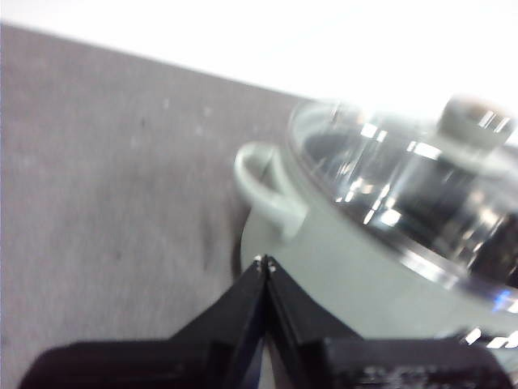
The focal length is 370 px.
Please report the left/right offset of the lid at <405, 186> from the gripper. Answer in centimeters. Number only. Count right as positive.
+13.8
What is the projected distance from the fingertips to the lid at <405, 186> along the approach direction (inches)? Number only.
9.0
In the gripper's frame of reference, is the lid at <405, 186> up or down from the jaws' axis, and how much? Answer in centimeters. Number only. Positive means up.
-4.8
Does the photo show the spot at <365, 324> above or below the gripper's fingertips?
below
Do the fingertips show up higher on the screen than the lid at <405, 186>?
no
